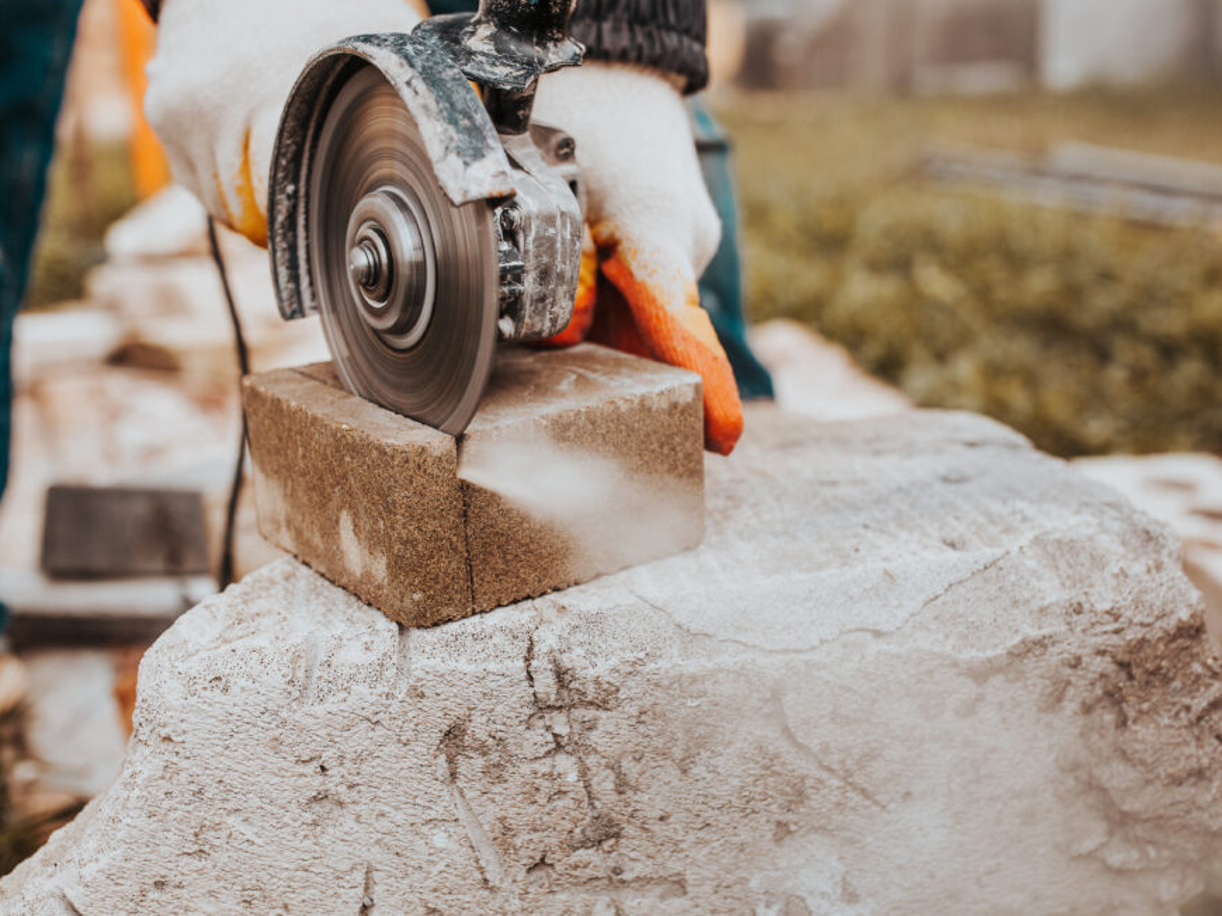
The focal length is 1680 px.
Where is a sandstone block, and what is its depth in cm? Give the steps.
Pixel: (482, 489)
Opposite edges: (257, 498), (701, 462)
Apparent size = sqrt((701 - 257)^2 + (498 - 462)^2) = 445 px
Physical size ≈ 15.0 cm
Distance from the camera = focal length * physical size / apparent size = 1680 * 15.0 / 445 = 56.6 cm
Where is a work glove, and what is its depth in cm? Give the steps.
Pixel: (642, 228)
Opposite edges: (600, 63), (711, 448)
Apparent size = sqrt((711 - 600)^2 + (448 - 63)^2) = 401 px
Physical size ≈ 14.6 cm
Distance from the camera = focal length * physical size / apparent size = 1680 * 14.6 / 401 = 61.2 cm
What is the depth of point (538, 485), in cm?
55.7
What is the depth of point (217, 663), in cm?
54.8
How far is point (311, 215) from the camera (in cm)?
59.9
